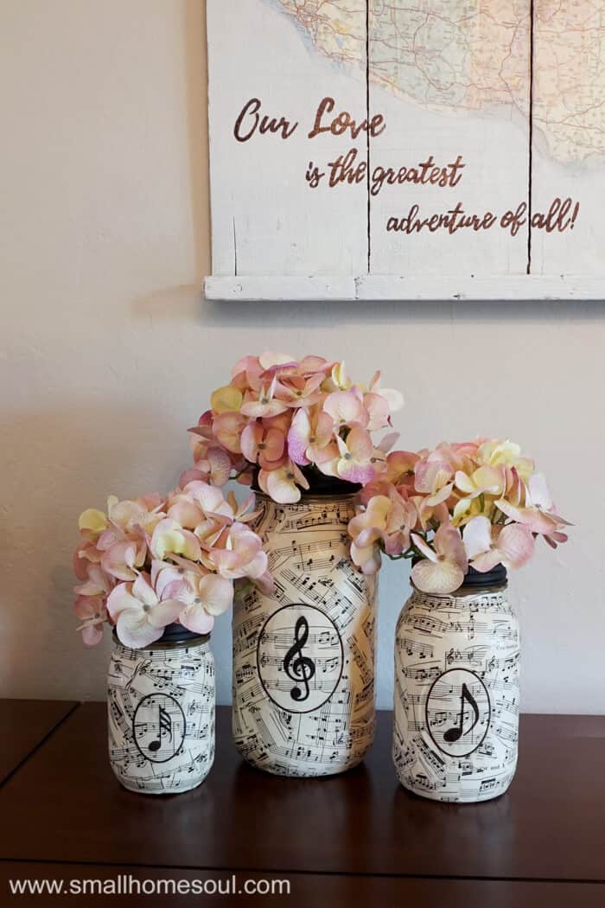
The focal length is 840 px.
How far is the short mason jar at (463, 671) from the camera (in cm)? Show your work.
Opposite edges: (471, 568), (465, 803)
Real span ≈ 21.3 cm
Span in the image = sqrt((471 - 465)^2 + (803 - 568)^2) = 235 px
Depth = focal length * real span / span in the image = 840 * 21.3 / 235 = 76.1 cm
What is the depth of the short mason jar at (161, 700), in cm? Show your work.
Opposite edges: (170, 627), (169, 795)
Real span ≈ 15.4 cm
Span in the image = sqrt((170 - 169)^2 + (795 - 627)^2) = 168 px
Depth = focal length * real span / span in the image = 840 * 15.4 / 168 = 77.0 cm
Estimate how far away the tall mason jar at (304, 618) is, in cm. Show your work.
Opposite edges: (304, 496), (304, 777)
Real span ≈ 27.1 cm
Span in the image = 777 - 496 = 281 px
Depth = focal length * real span / span in the image = 840 * 27.1 / 281 = 81.0 cm
